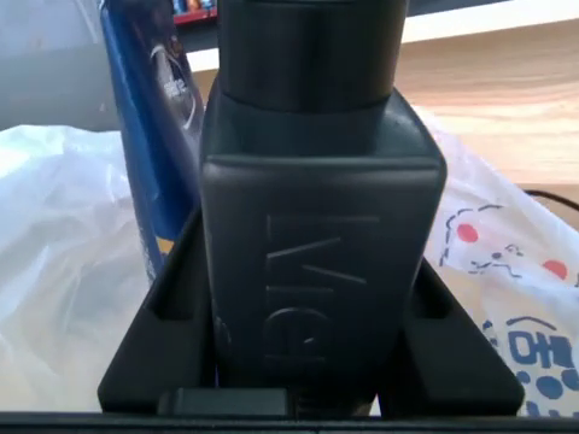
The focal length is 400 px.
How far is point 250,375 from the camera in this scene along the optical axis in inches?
3.20

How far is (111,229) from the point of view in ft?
0.715

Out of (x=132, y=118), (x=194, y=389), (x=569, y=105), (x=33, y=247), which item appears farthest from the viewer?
(x=569, y=105)

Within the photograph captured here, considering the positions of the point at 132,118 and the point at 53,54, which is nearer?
the point at 132,118

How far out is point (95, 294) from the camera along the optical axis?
8.60 inches

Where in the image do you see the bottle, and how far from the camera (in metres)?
(321, 229), 0.061 metres

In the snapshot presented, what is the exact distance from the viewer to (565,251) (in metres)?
0.180

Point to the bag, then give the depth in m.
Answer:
[7, 277], 0.173 m

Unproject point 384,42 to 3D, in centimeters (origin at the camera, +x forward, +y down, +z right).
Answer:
(6.5, -2.7, 1.5)

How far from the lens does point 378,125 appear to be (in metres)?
0.065

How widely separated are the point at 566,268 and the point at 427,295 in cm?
11.8

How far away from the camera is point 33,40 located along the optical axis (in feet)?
1.304

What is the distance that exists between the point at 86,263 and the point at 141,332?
16.4cm

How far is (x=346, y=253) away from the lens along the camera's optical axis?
6.4cm

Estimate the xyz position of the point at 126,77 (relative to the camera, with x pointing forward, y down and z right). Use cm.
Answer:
(11.8, -4.2, -4.9)

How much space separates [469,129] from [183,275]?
0.397 metres

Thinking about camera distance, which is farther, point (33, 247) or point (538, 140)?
point (538, 140)

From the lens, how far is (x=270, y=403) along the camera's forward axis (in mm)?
62

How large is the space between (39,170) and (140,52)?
0.081 m
